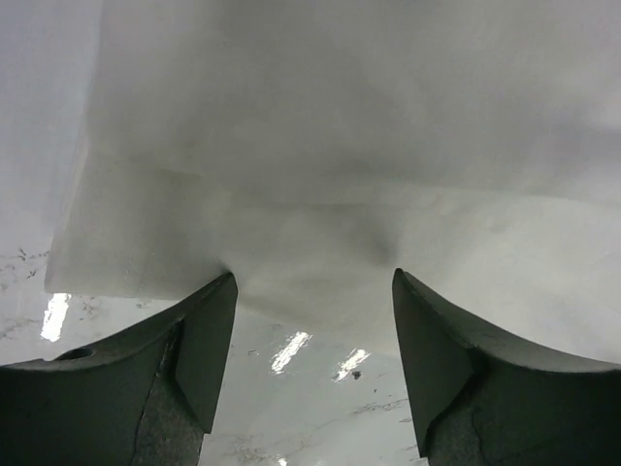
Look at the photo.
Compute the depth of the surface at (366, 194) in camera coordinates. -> about 13.8cm
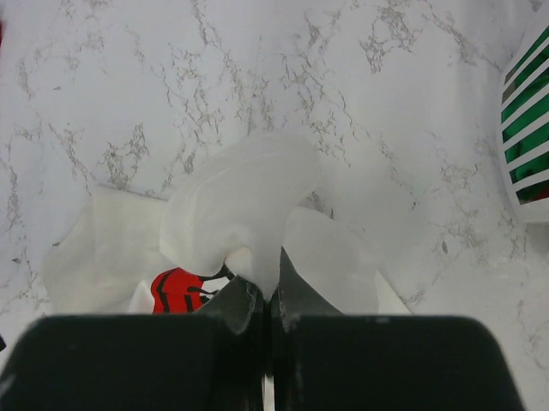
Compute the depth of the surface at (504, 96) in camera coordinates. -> about 34.5cm
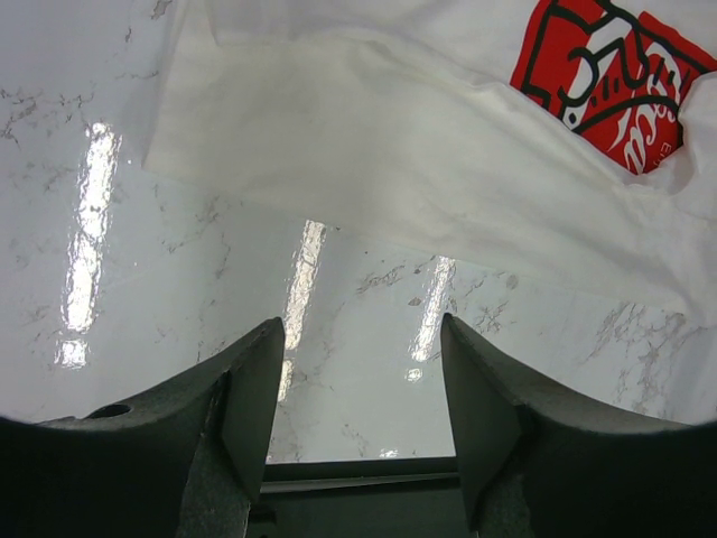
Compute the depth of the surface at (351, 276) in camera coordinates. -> about 30.9cm
